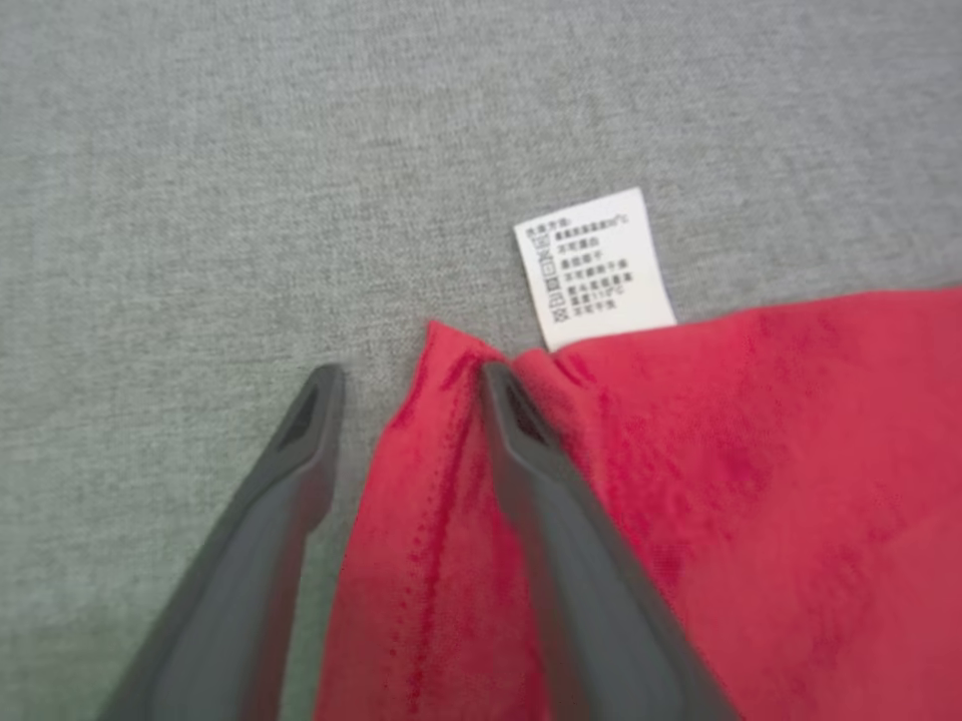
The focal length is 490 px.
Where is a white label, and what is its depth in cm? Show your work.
Location: (595, 281)
Edge pixels: (576, 206), (610, 333)
Span in pixels = √((610 − 576)² + (333 − 206)²) = 131 px
Actual span ≈ 2.8 cm
Distance from the camera = focal length × actual span ÷ span in pixels = 490 × 2.8 ÷ 131 = 10.5 cm
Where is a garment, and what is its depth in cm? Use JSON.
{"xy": [818, 449], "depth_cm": 9.3}
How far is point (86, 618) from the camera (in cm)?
8.8
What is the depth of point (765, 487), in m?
0.09
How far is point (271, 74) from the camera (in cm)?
11.6
